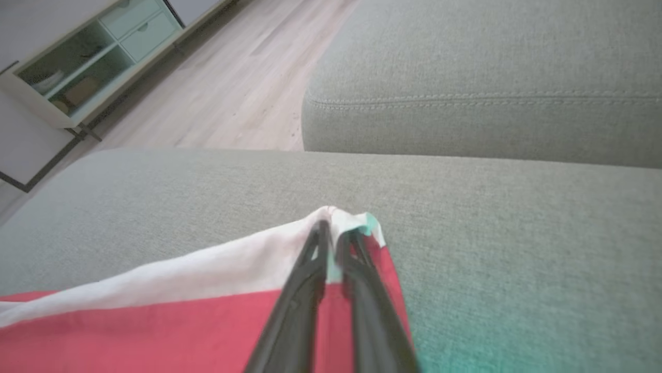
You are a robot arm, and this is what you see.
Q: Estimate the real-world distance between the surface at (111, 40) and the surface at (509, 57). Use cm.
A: 217.5
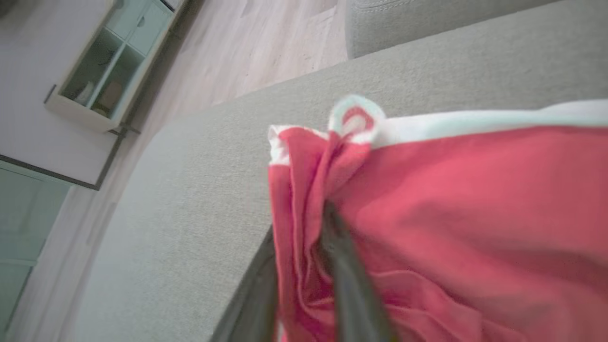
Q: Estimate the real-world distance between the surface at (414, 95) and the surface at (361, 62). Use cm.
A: 7.6
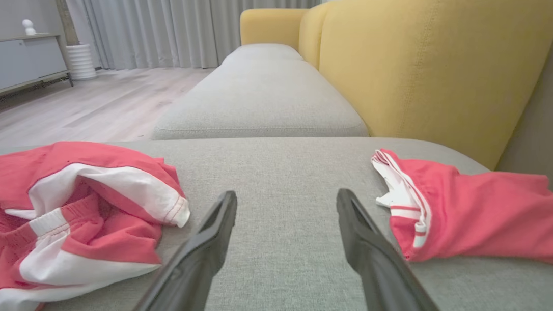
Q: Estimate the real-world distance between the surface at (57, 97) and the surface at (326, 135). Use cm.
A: 270.2
